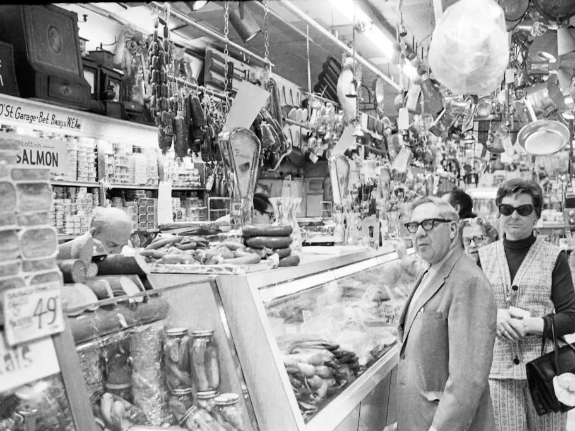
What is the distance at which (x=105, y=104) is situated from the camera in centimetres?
662

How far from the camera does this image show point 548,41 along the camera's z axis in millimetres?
8049

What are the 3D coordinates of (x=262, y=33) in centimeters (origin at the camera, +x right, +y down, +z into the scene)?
(-34, -249, 832)

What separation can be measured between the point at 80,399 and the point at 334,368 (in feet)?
5.32

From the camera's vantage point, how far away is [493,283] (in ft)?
9.23

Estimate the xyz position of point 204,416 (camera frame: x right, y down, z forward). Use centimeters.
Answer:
(-24, 59, 179)

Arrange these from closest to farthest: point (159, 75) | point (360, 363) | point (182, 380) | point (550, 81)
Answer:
point (182, 380) < point (360, 363) < point (159, 75) < point (550, 81)

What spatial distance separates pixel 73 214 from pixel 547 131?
4.53m

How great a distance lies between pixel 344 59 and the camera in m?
5.53

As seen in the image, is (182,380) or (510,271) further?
(510,271)

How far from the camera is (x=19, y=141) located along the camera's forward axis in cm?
109

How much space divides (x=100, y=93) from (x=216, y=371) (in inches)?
212

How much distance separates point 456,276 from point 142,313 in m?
1.23

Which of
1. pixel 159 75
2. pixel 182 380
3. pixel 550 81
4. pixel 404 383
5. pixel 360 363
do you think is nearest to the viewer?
pixel 182 380

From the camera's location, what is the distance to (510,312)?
2630mm

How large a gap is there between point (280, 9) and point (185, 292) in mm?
5977

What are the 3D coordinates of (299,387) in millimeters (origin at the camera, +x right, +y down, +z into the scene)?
(46, 662, 2345)

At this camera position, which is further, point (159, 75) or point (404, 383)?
point (159, 75)

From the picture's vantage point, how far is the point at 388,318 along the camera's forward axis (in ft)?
11.7

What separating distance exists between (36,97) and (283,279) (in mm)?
4152

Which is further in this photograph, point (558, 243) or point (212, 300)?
point (558, 243)

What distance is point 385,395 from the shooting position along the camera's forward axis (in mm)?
3117

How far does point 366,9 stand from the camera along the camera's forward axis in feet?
23.5
